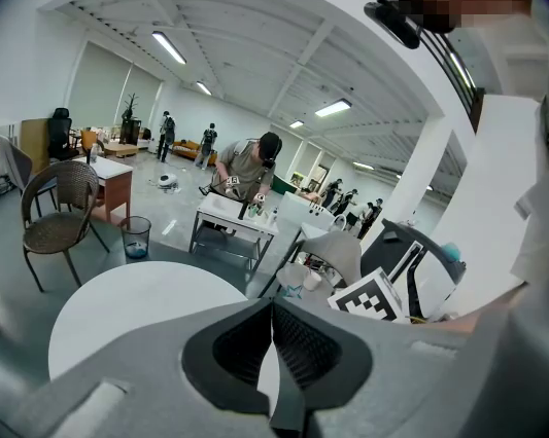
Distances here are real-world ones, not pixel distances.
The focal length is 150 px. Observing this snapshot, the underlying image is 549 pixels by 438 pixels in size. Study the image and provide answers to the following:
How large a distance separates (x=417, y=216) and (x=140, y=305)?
5456 millimetres

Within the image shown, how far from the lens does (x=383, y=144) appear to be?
10.527 feet

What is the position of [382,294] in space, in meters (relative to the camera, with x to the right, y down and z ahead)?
(0.116, 0.081, 0.137)

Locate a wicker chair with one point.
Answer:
(61,208)

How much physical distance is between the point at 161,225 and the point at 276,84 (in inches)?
143.77

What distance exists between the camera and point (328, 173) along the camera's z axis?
4.616 metres

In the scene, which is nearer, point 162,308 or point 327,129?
point 162,308

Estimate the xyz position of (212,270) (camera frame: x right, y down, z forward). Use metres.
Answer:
(-0.566, 0.477, 1.326)

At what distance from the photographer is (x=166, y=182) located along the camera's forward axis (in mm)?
2704

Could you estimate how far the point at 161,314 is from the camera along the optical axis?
0.287 metres

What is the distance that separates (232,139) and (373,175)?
4.804 m

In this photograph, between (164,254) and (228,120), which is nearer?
(164,254)

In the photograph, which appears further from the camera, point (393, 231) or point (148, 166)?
point (148, 166)

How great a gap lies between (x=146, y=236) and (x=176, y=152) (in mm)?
5691

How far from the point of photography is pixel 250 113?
15.106ft

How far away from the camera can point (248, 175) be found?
4.762 feet

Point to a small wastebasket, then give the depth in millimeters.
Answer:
(136,238), 944 millimeters

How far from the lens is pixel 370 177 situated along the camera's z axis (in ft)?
14.538

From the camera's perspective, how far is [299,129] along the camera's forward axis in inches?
180.68
